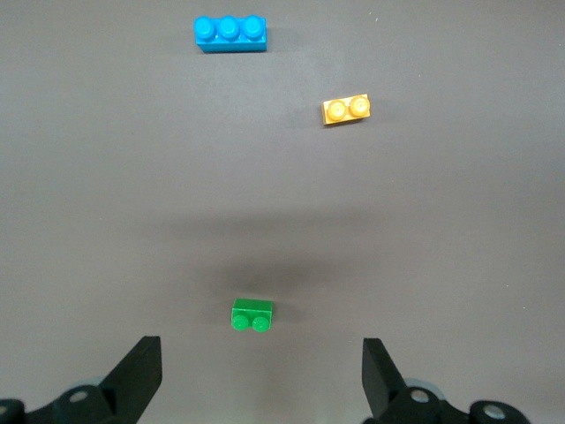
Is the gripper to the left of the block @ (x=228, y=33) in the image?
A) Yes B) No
B
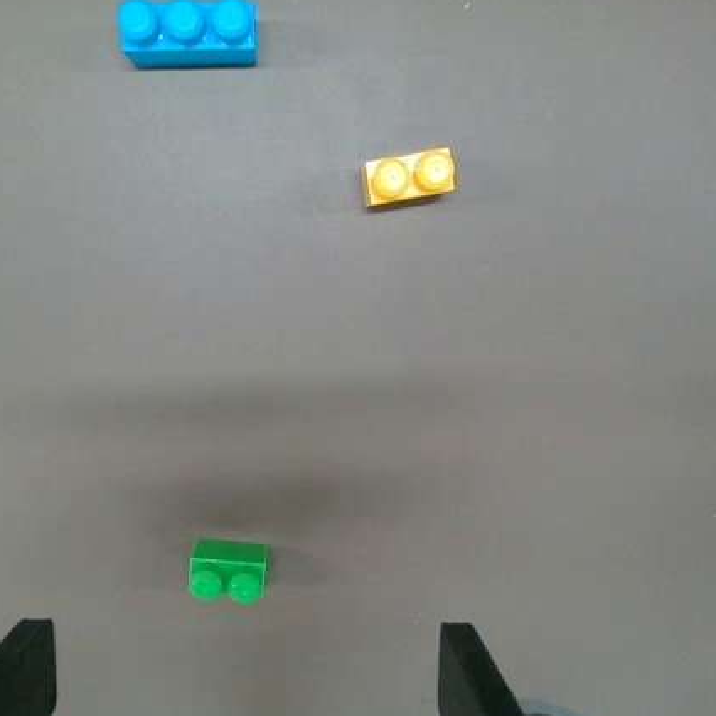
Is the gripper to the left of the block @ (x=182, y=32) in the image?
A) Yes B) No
B
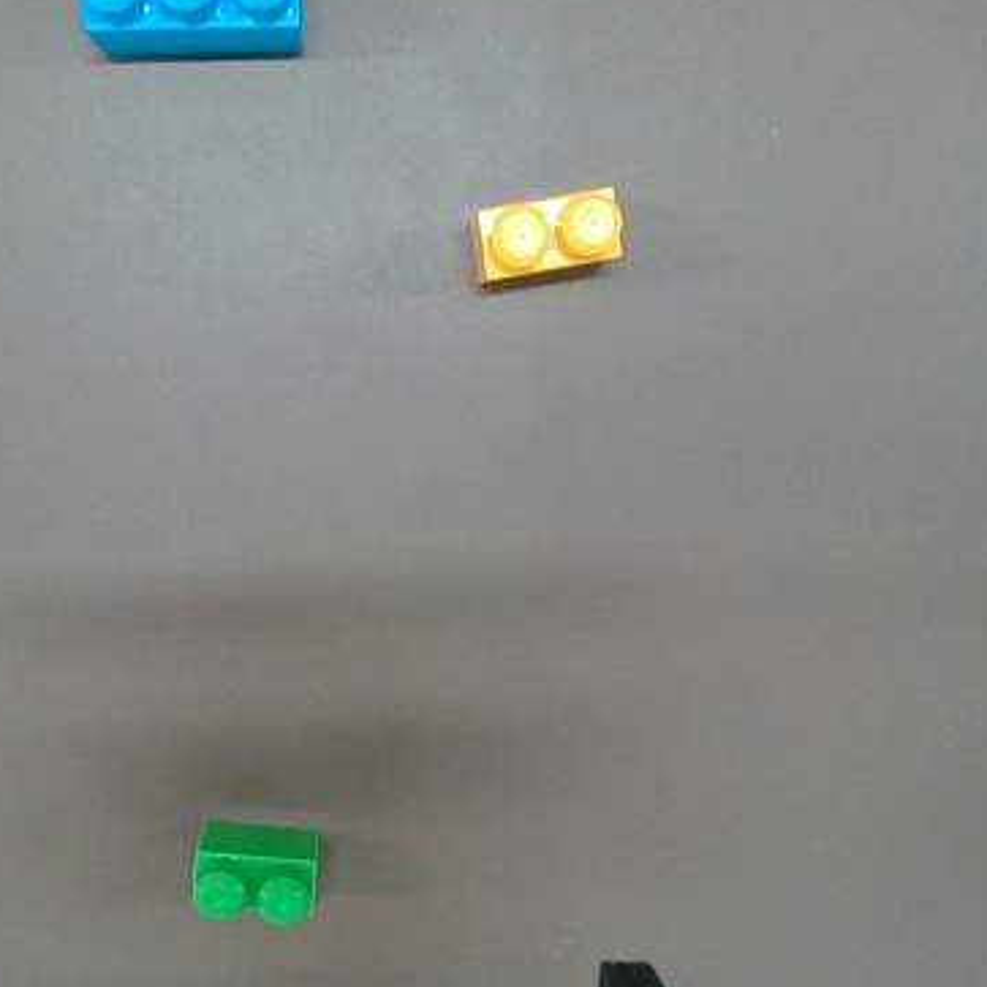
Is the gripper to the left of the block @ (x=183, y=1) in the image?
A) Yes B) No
B
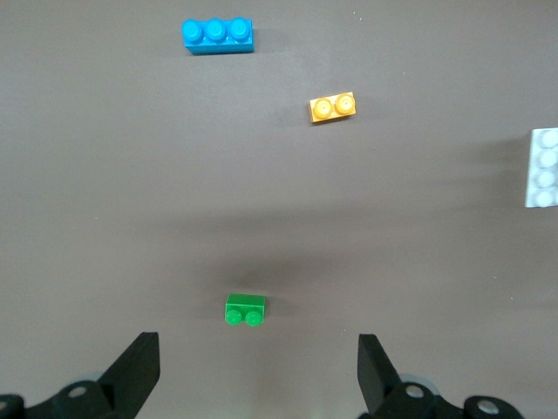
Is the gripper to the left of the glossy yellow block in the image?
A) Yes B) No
A
